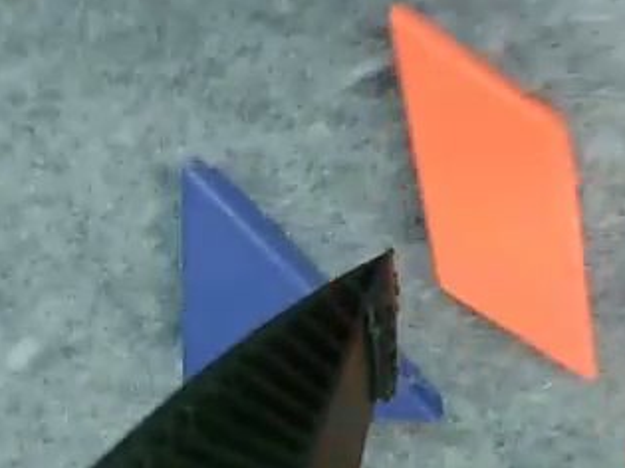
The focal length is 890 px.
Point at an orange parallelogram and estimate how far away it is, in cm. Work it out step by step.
Pixel: (493, 153)
Edge pixels: (422, 203), (577, 176)
Span in pixels = sqrt((577 - 422)^2 + (203 - 176)^2) = 157 px
Real span: about 2.5 cm
Depth = focal length * real span / span in pixels = 890 * 2.5 / 157 = 14.2 cm
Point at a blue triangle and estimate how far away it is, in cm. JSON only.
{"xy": [247, 272], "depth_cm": 15.0}
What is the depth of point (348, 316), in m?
0.117
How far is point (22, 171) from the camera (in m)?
0.156
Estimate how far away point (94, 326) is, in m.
0.166
